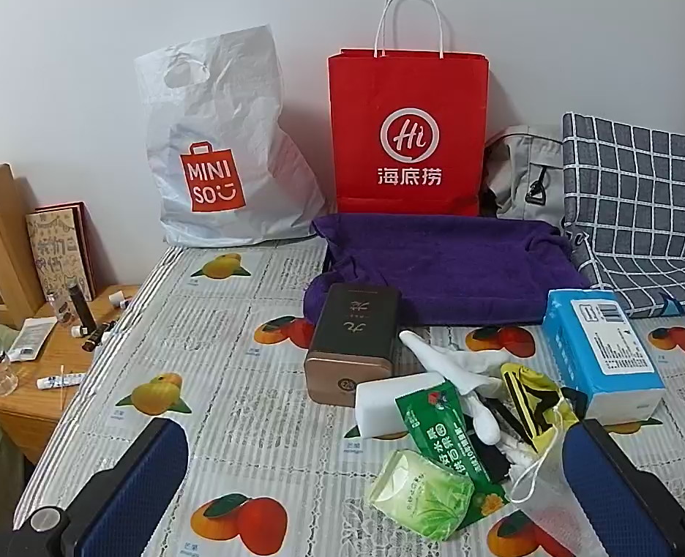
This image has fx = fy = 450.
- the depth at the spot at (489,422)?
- Around 36.0 centimeters
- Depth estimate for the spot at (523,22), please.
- Around 62.1 centimeters
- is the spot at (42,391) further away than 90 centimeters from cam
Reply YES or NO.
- NO
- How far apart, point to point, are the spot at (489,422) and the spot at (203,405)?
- Around 28.1 centimeters
